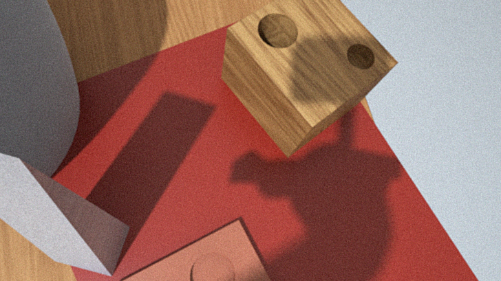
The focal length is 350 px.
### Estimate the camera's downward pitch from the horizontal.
~68°

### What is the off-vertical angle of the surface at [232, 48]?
~0°

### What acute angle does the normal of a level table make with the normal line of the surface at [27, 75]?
~88°

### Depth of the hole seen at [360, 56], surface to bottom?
~1.3 cm

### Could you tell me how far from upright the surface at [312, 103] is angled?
~90°

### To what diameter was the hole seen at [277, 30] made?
~3.3 cm

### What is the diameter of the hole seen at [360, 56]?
~2.4 cm

